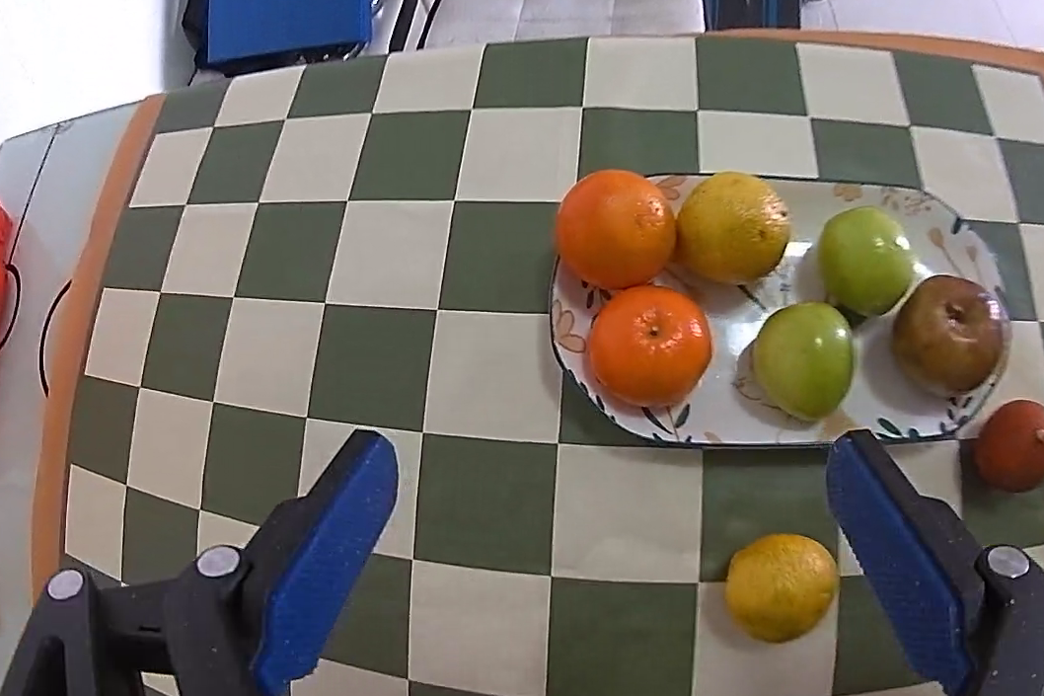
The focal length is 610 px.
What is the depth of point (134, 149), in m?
0.42
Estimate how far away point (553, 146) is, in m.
0.39
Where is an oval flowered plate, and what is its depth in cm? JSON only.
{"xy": [939, 214], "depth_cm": 33.5}
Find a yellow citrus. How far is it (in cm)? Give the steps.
Position in the image: (734, 229)
Opposite edges: (675, 224), (792, 233)
Size in the image = √((792 - 675)² + (233 - 224)²) = 117 px
True size ≈ 6.0 cm
Depth = focal length × true size / size in the image = 610 × 6.0 / 117 = 31.3 cm
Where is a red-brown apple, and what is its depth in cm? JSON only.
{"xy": [949, 336], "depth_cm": 26.7}
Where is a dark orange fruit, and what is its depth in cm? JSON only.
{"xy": [1018, 446], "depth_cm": 25.8}
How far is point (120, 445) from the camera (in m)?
0.32
